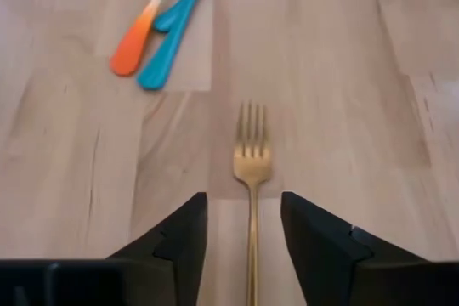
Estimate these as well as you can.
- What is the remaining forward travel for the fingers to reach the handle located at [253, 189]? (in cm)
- Approx. 5.2 centimetres
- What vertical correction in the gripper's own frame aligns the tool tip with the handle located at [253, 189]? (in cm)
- 2.3 centimetres down
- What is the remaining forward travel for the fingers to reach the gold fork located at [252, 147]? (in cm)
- Approx. 7.3 centimetres
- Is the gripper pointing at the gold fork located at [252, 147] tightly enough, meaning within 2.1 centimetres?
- Yes
